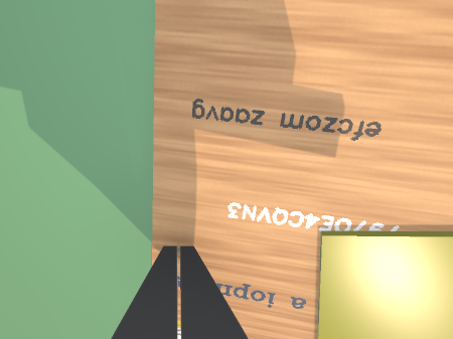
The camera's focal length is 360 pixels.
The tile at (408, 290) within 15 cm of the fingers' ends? yes
